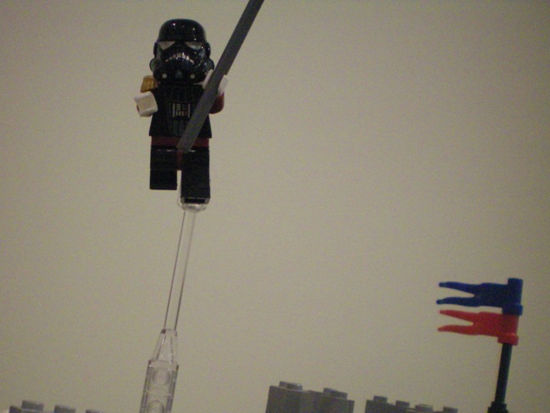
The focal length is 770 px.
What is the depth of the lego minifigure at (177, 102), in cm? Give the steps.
Edges: (188, 19), (183, 205)
Real span ≈ 4.6 cm
Apparent span = sqrt((188 - 183)^2 + (205 - 19)^2) = 186 px
Depth = focal length * real span / apparent span = 770 * 4.6 / 186 = 19.0 cm
